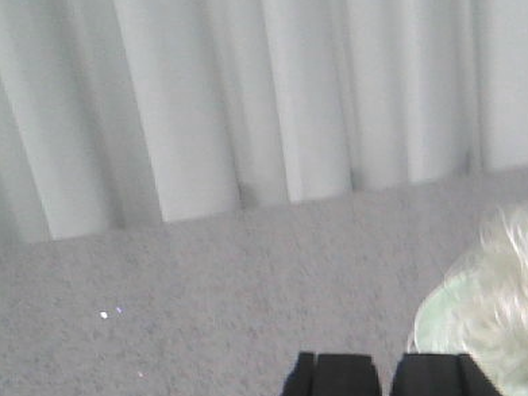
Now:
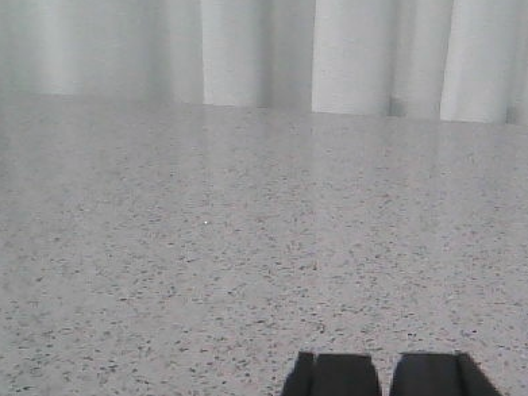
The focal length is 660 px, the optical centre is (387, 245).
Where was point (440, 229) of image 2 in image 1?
hidden
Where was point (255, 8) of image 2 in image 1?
[81, 132]
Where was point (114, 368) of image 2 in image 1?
out of view
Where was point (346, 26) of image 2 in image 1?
[177, 135]
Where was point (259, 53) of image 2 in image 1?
[96, 172]
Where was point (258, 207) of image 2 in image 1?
[125, 379]
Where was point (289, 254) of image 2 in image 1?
out of view
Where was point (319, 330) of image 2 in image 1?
out of view
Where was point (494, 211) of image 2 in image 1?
[348, 322]
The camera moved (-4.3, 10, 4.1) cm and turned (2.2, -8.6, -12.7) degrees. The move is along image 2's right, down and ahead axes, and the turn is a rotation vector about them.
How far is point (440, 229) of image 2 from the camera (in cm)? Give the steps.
Match in image 1: hidden, so can't triangulate
Depth by eye ~ 41.4 cm
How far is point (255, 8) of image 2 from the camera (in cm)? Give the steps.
Match in image 1: (81, 132)
Lens distortion: small
Without the rotation = (81, 132) rotated by (-2.2, 8.6, 12.7) degrees = (222, 113)
Parallax in y = 113 - 8 = 105 px
Pixels from centre = 113 - 245 = -132 px
Depth = (focal length * move down - pixels from centre * move ahead) / parallax = (660 * 10 - (-132) * 4.1) / 105 = (6600 - (-541.2)) / 105 = 7141.2 / 105 = 68.0 cm
